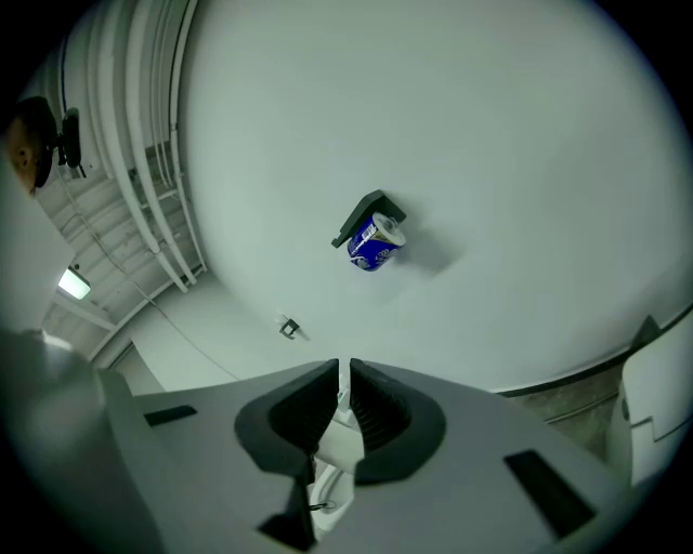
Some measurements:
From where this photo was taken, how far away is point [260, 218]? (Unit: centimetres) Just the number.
69.2

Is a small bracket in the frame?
yes

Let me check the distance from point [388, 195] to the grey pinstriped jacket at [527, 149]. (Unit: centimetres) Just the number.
not in view

